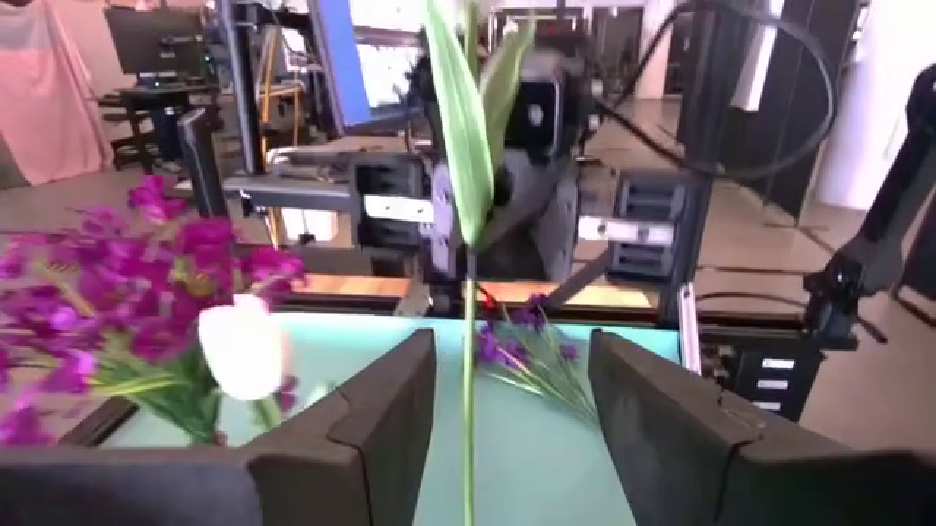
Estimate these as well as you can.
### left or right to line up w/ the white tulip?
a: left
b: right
a: left

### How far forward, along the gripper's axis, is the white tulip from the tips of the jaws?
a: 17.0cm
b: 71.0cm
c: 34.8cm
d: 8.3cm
d: 8.3cm

